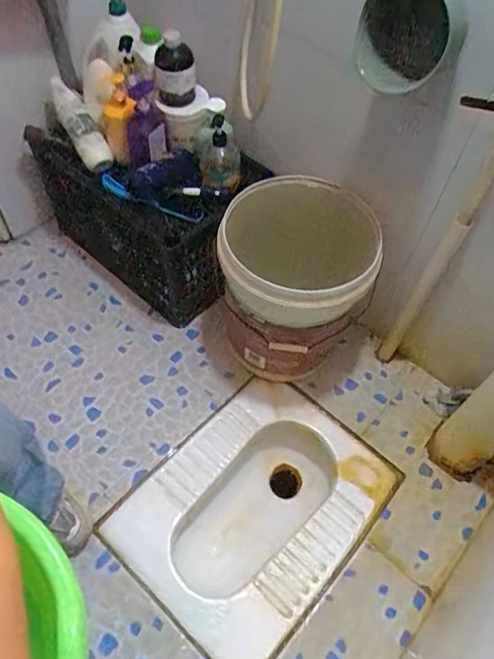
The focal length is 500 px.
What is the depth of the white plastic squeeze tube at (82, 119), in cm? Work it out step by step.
Endpoints: (51, 77), (105, 169)
True size ≈ 23.7 cm
Size in pixels = √((105 - 51)² + (169 - 77)²) = 107 px
Distance from the camera = focal length · true size / size in pixels = 500 · 23.7 / 107 = 110.7 cm
